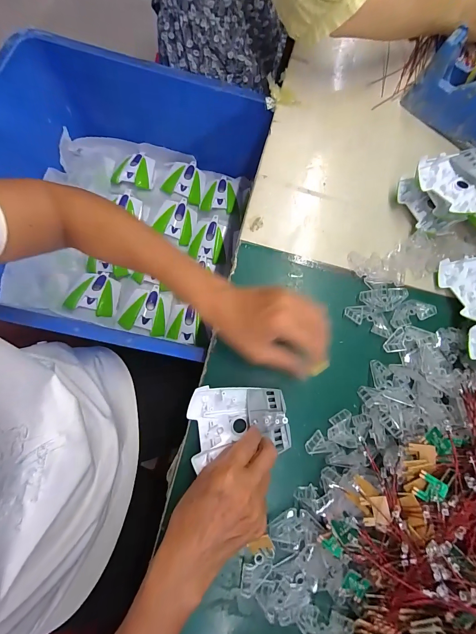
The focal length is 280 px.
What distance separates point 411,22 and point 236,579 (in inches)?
29.32

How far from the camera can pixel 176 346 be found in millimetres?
406

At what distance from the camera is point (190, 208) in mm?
665

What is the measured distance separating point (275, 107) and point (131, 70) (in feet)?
0.94

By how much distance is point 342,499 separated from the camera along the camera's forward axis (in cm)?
30.5

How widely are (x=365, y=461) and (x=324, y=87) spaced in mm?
559

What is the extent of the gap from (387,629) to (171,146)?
2.822 ft

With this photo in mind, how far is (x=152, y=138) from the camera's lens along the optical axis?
655 mm

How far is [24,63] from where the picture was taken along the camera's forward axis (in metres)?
0.50

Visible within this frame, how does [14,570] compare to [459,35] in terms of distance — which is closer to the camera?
[14,570]

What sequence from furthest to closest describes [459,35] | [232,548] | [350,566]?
1. [459,35]
2. [350,566]
3. [232,548]

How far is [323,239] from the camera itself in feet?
1.30

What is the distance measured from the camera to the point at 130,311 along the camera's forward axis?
606mm

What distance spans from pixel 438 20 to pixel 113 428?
2.486ft

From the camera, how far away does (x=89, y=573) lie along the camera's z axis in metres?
0.42

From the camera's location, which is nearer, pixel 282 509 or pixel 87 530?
pixel 282 509

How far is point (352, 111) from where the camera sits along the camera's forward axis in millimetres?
435

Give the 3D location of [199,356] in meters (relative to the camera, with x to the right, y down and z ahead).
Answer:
(-0.051, 0.053, 0.406)

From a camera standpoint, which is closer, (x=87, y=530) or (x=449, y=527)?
(x=449, y=527)

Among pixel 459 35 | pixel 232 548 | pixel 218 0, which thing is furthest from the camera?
pixel 218 0

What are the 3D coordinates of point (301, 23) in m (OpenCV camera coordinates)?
(0.091, -0.417, 0.370)

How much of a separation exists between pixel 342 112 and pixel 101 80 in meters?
0.46

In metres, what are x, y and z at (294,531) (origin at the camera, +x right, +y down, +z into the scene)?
(0.064, 0.233, 0.323)
